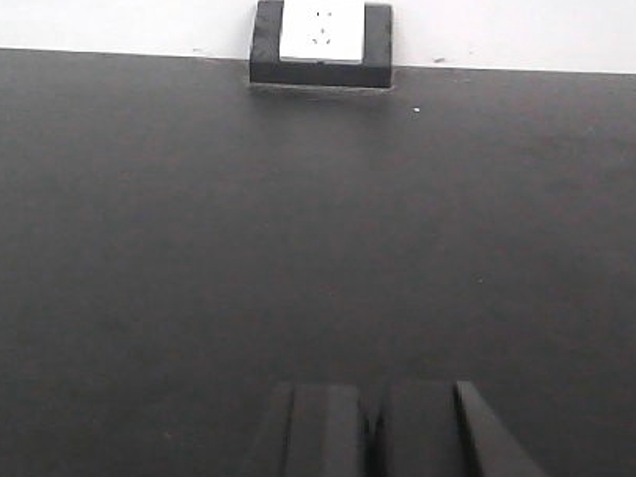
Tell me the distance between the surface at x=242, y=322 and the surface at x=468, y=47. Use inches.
21.4 inches
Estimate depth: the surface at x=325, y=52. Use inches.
31.1 inches
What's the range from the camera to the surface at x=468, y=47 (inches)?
33.7 inches
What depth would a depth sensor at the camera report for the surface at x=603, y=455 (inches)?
13.3 inches
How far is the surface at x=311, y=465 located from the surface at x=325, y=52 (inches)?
28.8 inches
